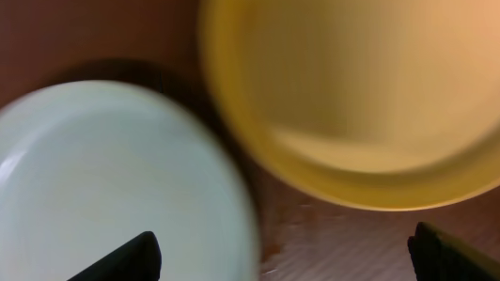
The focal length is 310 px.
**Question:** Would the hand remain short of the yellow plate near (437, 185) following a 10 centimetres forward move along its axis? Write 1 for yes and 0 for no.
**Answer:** 0

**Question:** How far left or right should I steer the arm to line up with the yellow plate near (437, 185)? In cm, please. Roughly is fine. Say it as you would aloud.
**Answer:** eight centimetres to the right

